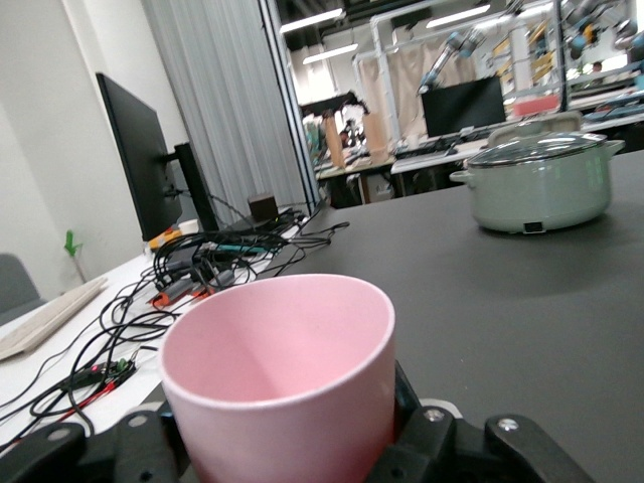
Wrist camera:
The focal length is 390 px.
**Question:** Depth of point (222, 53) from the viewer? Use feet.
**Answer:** 8.0 feet

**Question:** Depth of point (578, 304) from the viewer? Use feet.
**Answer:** 1.5 feet

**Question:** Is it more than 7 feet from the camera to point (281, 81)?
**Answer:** no

